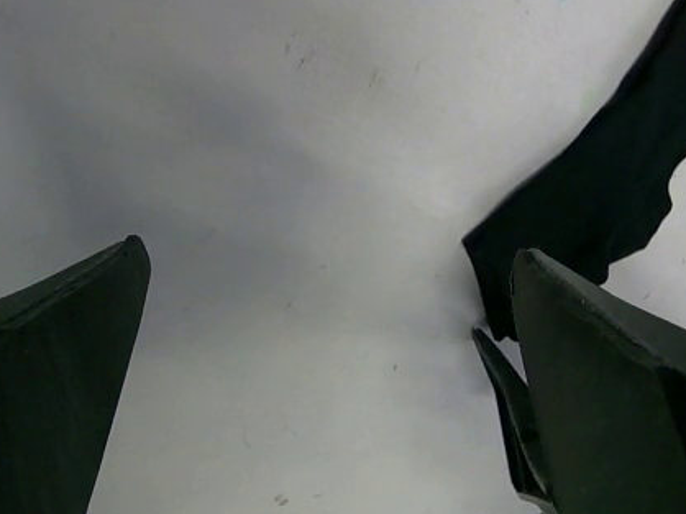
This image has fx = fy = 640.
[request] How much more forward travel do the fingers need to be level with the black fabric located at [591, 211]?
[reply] 12.7cm.
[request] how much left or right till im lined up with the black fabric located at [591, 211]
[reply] Right by 13.1cm.
